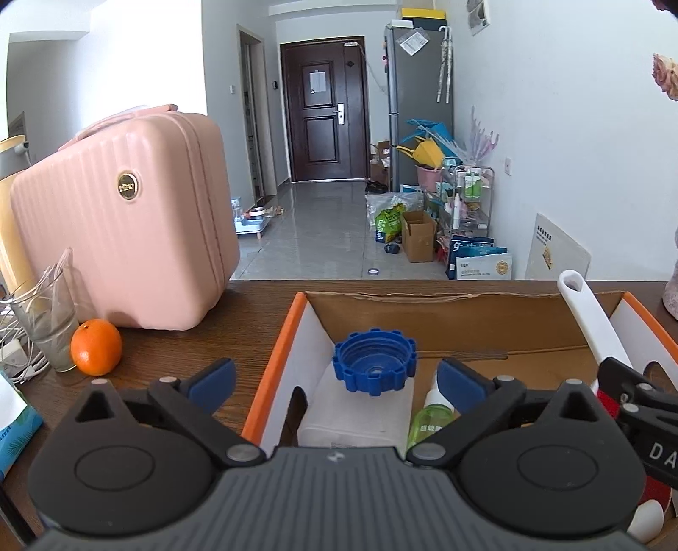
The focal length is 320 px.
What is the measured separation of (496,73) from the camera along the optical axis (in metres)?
1.34

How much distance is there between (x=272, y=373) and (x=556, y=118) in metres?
1.34

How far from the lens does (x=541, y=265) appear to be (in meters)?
1.12

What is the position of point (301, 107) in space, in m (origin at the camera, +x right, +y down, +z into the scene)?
(-0.515, -2.477, 3.980)

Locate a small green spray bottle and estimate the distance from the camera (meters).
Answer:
(434, 418), 0.189 meters

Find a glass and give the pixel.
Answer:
(51, 322)

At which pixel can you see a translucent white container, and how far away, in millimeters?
[360, 416], 176 millimeters

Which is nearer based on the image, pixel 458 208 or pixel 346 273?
pixel 458 208

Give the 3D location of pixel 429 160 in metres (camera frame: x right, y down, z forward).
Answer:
(0.697, -0.926, 2.199)

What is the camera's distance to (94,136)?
211mm

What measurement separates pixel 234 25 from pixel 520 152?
2889 mm

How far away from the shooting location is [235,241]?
39.3 cm

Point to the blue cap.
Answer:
[375,367]

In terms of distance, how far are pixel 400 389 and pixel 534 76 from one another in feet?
4.92

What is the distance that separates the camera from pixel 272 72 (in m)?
3.44

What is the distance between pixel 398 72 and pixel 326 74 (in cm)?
195.0

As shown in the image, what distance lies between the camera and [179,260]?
0.906 ft

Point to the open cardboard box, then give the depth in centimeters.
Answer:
(458, 314), 25.7 centimeters

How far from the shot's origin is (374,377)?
0.18 m

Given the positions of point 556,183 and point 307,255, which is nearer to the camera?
point 556,183

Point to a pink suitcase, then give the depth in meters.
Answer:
(123, 221), 0.251 meters

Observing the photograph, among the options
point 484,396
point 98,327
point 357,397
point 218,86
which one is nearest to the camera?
point 484,396

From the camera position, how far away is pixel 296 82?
12.448 feet
